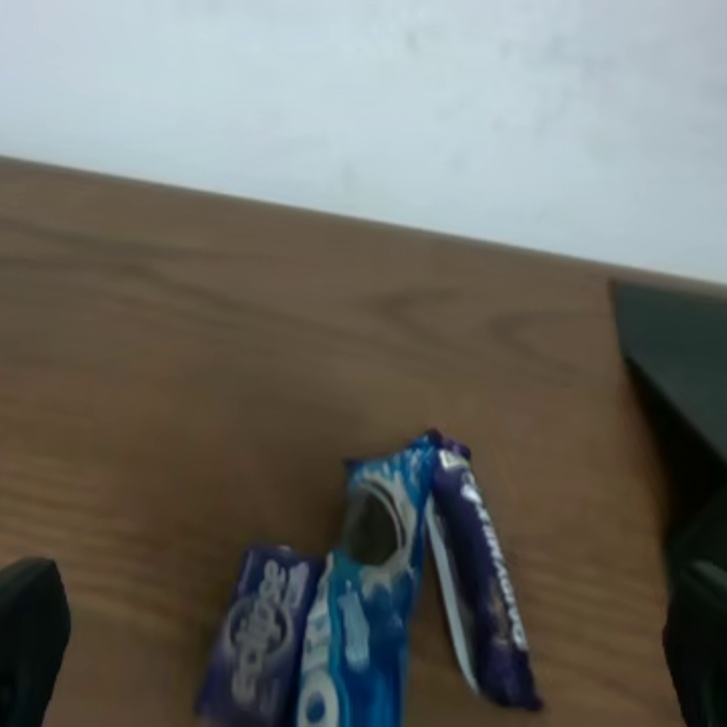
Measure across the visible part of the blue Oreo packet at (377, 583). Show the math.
Actual size ~ 4.5 cm
Edges: (322, 576), (416, 588)
Apparent size = sqrt((416 - 322)**2 + (588 - 576)**2) = 95 px
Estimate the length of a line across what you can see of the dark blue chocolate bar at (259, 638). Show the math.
Actual size ~ 3.7 cm
Edges: (221, 631), (300, 646)
Apparent size = sqrt((300 - 221)**2 + (646 - 631)**2) = 80 px
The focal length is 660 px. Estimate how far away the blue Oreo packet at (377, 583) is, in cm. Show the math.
Distance from the camera = focal length * actual size / apparent size = 660 * 4.5 / 95 = 31.3 cm
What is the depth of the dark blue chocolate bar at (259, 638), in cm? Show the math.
Distance from the camera = focal length * actual size / apparent size = 660 * 3.7 / 80 = 30.5 cm
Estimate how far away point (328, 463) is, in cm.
38.5
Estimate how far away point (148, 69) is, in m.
0.514
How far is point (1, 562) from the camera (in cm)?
32.3
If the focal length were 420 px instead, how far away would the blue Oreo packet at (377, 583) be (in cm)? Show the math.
Distance from the camera = focal length * actual size / apparent size = 420 * 4.5 / 95 = 19.9 cm
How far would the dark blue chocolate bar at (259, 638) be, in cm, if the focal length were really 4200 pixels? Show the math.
Distance from the camera = focal length * actual size / apparent size = 4200 * 3.7 / 80 = 194.2 cm
